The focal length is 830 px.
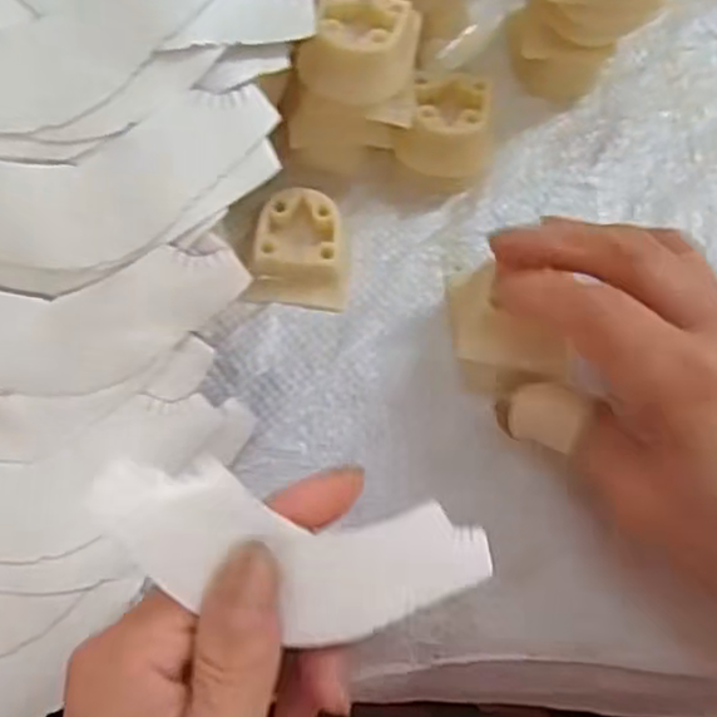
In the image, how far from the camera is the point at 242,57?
0.250 metres

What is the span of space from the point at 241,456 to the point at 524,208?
14.5 cm

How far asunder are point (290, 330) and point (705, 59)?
0.709 ft

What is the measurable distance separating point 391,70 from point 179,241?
0.313ft

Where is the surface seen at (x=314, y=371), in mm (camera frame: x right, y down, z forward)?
(-16, 5, 297)

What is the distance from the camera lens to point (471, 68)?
34.7cm

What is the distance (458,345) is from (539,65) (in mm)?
125

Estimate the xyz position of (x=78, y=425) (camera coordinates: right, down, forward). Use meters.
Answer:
(-0.089, 0.021, 0.262)

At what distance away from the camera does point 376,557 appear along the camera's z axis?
0.225m

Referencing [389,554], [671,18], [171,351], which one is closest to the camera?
[389,554]

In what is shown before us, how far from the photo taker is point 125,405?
0.859ft

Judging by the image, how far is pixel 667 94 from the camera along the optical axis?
0.348 metres

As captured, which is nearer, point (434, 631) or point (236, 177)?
point (236, 177)

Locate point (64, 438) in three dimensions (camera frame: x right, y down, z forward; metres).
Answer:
(-0.093, 0.025, 0.263)

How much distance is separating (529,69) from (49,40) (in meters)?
0.190

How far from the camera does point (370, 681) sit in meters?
0.283

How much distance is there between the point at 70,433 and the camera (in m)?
0.262

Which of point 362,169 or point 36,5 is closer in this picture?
point 36,5

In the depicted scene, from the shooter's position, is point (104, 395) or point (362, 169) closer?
point (104, 395)

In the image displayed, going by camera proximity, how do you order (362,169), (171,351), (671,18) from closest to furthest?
(171,351) → (362,169) → (671,18)

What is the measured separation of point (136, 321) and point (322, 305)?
7.6 centimetres

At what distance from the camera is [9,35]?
24.0 centimetres

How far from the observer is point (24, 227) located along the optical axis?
24.6cm
